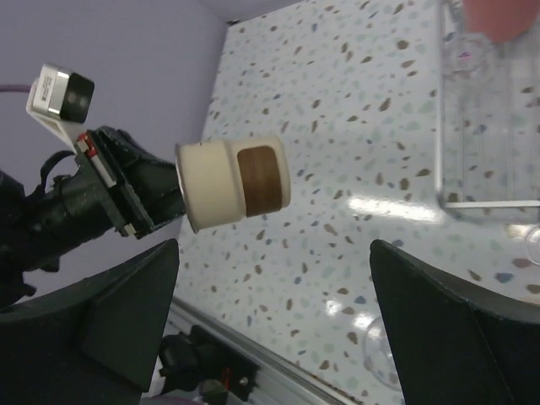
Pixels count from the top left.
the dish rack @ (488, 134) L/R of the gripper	right
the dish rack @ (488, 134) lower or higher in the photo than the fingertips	higher
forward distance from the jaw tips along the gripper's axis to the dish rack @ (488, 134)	26.9 cm
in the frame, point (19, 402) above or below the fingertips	below
